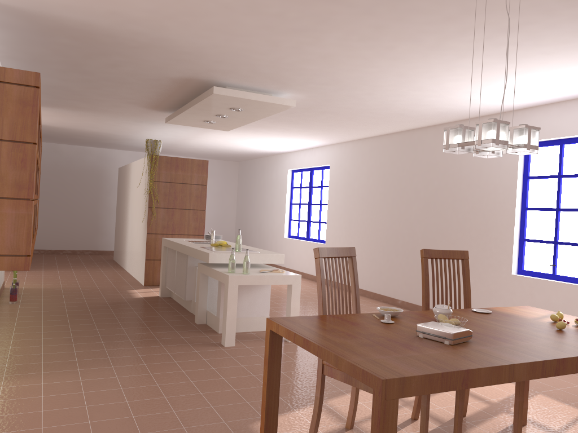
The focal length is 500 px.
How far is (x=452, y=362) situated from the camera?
1.79 meters

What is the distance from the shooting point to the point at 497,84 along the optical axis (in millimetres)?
4509

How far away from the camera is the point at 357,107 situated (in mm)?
5769

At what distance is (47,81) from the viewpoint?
536 centimetres

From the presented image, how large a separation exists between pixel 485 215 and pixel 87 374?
14.6ft

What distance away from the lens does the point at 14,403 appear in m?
3.01

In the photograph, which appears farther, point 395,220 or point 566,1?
point 395,220

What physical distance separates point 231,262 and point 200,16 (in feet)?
7.34

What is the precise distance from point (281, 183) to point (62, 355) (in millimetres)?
7191

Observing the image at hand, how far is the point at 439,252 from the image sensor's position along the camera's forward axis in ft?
10.4

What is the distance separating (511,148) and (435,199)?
14.1ft

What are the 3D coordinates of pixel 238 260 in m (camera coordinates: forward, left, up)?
(5.04, 0.51, -0.44)

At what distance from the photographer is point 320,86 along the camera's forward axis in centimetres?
492

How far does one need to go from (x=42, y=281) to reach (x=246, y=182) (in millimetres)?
6041

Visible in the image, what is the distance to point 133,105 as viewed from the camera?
20.9 feet

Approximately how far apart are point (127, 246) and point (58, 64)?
16.4 feet

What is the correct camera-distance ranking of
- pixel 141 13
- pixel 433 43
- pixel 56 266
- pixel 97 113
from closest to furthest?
pixel 141 13 < pixel 433 43 < pixel 97 113 < pixel 56 266

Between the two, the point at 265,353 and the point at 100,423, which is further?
the point at 100,423

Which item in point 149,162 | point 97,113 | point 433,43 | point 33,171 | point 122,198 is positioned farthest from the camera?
point 122,198

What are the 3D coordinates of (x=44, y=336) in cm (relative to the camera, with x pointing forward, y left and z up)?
(449, 220, -108)

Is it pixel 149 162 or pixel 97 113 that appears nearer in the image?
pixel 97 113

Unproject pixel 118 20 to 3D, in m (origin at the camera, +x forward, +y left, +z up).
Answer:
(3.45, 1.18, 1.35)

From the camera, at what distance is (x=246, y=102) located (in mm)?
5188
